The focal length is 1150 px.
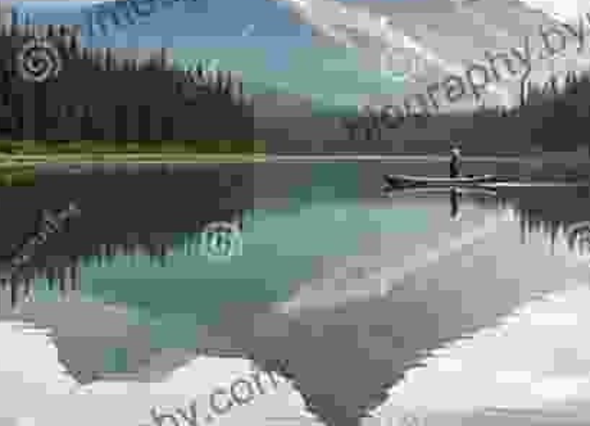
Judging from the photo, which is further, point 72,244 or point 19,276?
point 72,244

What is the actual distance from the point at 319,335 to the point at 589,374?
18.1ft

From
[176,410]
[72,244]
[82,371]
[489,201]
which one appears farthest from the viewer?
[489,201]

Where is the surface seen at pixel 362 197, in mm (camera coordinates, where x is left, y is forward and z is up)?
(-4559, 77463, 1068)

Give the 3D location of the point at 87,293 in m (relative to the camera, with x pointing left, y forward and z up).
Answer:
(4.70, 26.28, -1.83)

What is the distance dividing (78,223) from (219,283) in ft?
58.2

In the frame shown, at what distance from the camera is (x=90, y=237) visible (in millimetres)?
39484

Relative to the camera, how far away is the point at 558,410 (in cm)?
1453

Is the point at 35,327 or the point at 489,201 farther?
the point at 489,201

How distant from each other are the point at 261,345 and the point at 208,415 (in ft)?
19.0

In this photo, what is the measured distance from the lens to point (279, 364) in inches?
706

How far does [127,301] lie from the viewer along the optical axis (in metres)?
25.1

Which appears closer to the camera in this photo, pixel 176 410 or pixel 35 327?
pixel 176 410

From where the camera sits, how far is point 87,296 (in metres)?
25.8

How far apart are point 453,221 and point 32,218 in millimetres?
18200

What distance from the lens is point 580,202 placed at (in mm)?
63684

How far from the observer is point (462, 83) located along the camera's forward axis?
163 ft

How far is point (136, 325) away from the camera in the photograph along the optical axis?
22.0 m

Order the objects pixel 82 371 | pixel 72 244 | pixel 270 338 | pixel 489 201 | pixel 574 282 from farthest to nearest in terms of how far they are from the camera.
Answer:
pixel 489 201
pixel 72 244
pixel 574 282
pixel 270 338
pixel 82 371

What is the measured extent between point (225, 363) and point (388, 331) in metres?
4.61

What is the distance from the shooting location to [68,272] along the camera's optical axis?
1186 inches

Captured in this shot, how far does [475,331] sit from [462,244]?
59.5 feet

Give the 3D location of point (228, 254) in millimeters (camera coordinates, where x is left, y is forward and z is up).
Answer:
(2013, 35113, -1267)
